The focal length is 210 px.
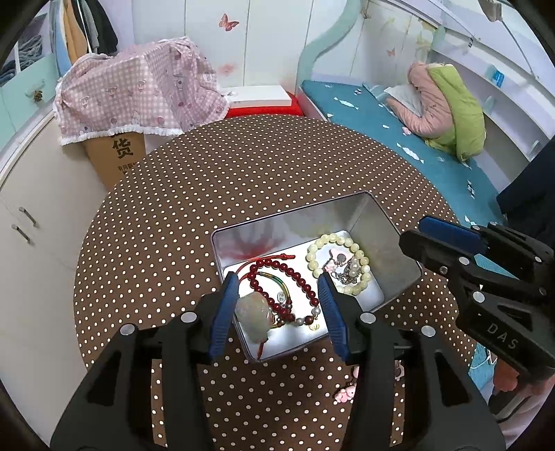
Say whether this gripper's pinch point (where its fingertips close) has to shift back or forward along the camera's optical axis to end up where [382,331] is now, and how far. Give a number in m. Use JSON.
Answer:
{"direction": "back", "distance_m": 0.064}

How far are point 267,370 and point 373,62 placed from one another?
184.9 cm

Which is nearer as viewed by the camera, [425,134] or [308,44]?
[425,134]

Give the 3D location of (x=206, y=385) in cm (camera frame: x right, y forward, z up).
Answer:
(-6.0, 13.4, -13.6)

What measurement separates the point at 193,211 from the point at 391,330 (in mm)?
228

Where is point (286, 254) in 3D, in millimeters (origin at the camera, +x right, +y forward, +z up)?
(9, 210, -30)

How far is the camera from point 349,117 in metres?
0.993

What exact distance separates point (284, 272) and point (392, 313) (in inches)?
4.80

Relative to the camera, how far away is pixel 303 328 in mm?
172

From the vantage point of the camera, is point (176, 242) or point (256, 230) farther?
point (176, 242)

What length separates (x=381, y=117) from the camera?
3.471ft

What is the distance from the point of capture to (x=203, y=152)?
0.981 ft

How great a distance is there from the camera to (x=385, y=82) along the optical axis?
1.301 metres

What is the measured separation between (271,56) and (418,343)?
5.130 ft

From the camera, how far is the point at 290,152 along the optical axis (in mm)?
312

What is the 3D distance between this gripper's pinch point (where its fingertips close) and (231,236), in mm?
49

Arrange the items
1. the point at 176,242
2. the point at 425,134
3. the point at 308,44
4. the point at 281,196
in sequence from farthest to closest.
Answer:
the point at 308,44
the point at 425,134
the point at 281,196
the point at 176,242

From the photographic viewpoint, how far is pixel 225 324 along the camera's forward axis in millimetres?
85

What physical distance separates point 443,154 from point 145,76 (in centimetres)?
152.6

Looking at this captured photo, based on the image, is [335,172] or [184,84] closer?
[335,172]

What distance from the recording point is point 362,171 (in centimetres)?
30.3

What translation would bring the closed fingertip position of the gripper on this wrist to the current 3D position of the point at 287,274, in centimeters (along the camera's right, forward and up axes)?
(0.9, 6.6, -1.3)

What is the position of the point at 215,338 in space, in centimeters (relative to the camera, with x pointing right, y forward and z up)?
(-2.4, 7.3, -4.5)

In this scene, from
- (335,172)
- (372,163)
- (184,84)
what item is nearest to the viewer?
(335,172)

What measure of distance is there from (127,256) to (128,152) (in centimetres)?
83.3

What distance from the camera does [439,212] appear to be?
0.890 ft

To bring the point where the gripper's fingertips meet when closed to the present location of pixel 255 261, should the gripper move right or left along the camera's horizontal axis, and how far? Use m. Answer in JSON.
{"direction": "left", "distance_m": 0.021}
